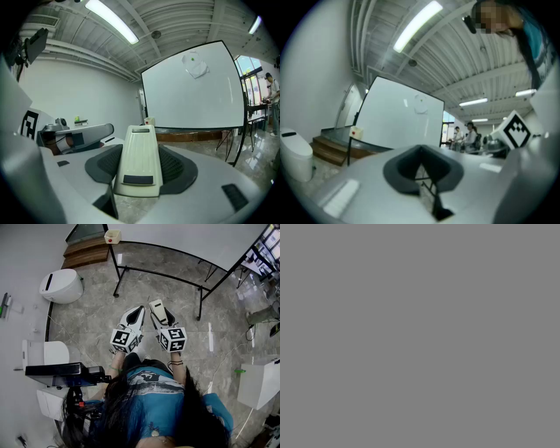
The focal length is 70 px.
Q: Work out how far the whiteboard near (398, 118) is from the camera's viewpoint. (Unit: meters)
A: 0.83 m
Q: Work out how far the point at (412, 99) is from the camera's viewpoint. (Unit: meters)
A: 0.96 m
Q: Work out how far the point at (395, 146) is from the camera's viewpoint. (Unit: meters)
A: 0.74 m
Q: Work out how far the point at (404, 69) is from the camera's viewpoint. (Unit: meters)
A: 1.95 m
Q: Work out how far the point at (441, 90) is from the camera's viewpoint. (Unit: meters)
A: 2.56 m
Q: Work out how far the point at (375, 150) is from the camera's viewpoint. (Unit: meters)
A: 1.62 m
Q: What depth does the camera see the point at (372, 147) at in meters?
A: 1.71 m
